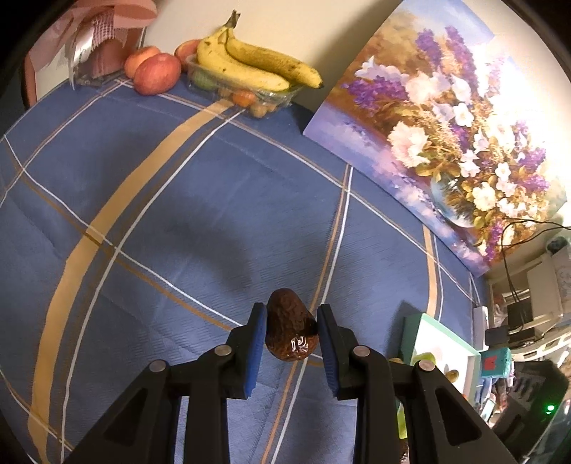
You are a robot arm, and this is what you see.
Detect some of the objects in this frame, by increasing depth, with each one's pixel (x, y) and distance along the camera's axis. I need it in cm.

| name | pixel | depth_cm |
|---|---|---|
| orange tomato | [243, 99] | 27.1 |
| teal box | [422, 333] | 27.3 |
| clear plastic container | [259, 103] | 27.4 |

